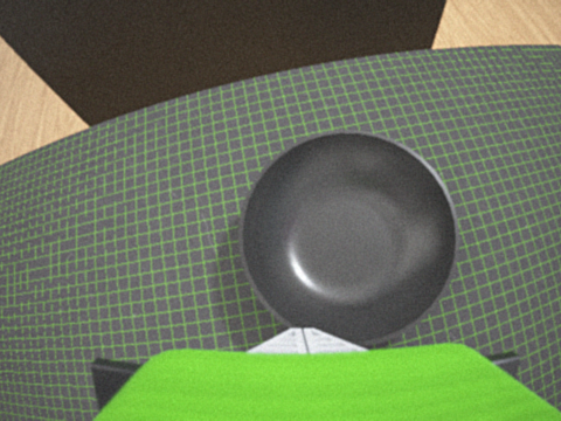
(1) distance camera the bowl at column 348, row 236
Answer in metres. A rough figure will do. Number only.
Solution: 0.26
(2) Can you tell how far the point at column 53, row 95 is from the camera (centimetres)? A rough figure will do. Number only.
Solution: 141
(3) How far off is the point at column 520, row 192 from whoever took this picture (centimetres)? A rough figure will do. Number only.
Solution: 26
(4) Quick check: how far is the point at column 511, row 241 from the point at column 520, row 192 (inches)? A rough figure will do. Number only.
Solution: 2
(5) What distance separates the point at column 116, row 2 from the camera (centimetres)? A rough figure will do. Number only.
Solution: 49
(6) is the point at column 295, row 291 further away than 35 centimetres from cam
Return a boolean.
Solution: false
